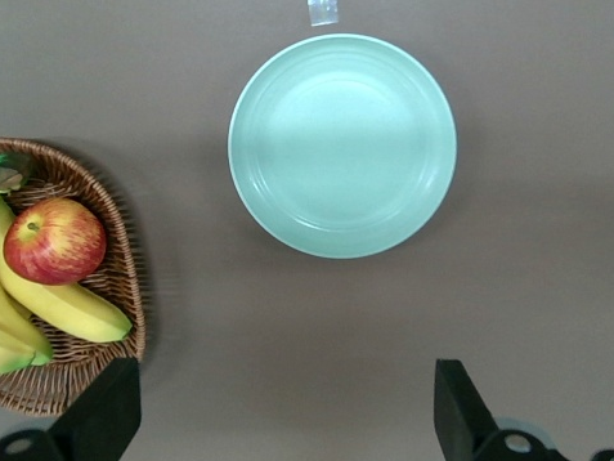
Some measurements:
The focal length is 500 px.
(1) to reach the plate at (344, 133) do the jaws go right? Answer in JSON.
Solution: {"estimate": true}
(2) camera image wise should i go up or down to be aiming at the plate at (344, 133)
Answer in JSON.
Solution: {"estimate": "up"}
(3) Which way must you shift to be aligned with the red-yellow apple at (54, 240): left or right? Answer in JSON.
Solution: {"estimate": "left"}
